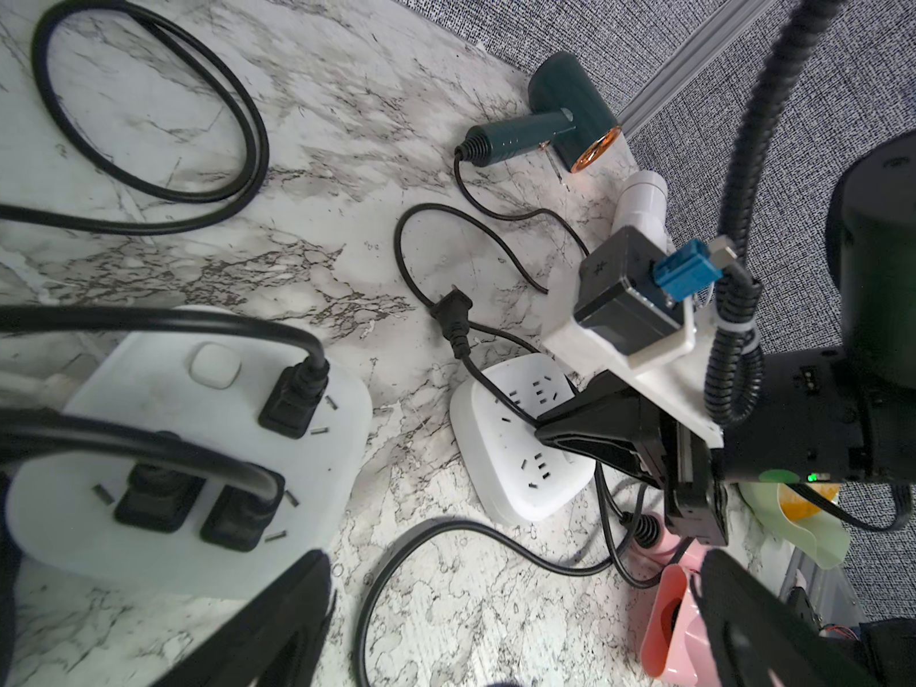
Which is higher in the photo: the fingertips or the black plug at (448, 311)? The black plug at (448, 311)
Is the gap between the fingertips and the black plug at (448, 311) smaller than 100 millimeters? No
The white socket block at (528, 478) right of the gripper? Yes
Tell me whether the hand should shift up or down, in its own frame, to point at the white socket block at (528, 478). Down
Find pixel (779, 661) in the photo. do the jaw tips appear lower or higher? Higher
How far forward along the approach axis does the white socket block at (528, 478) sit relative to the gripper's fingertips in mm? About 114 millimeters
